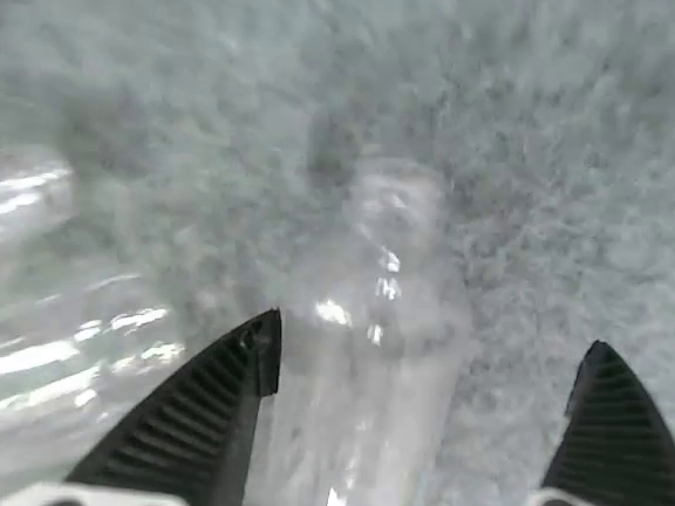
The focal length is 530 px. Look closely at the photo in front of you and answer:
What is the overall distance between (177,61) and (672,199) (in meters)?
0.127

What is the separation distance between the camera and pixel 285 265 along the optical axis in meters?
0.142

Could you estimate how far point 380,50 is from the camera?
0.399 ft

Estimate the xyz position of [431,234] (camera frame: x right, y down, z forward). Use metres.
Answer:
(0.025, -0.005, 0.139)

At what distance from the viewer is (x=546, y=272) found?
143 mm

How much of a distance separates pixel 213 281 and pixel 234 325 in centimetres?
1.4

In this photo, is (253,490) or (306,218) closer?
(306,218)

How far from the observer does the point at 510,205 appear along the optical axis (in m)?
0.136

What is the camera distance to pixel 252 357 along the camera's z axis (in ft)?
0.371

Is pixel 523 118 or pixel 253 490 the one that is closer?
pixel 523 118

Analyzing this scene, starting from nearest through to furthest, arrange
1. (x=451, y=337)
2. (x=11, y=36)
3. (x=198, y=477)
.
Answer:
(x=198, y=477), (x=11, y=36), (x=451, y=337)

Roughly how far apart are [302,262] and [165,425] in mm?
60

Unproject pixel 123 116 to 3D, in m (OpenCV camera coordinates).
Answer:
(-0.052, -0.033, 0.127)

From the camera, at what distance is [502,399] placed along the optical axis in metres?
0.159

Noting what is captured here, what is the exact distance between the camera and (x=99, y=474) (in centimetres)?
8.0

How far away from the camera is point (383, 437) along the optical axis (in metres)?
0.165

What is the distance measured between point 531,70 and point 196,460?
4.29 inches

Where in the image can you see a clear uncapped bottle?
[382,316]
